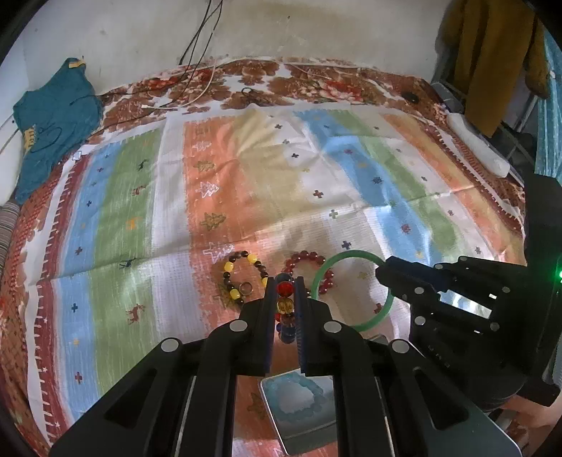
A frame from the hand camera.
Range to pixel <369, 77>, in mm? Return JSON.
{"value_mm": 775}

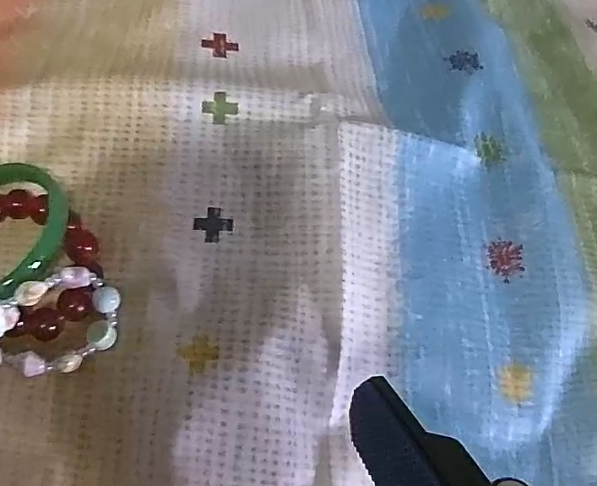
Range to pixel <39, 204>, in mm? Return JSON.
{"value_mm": 199}

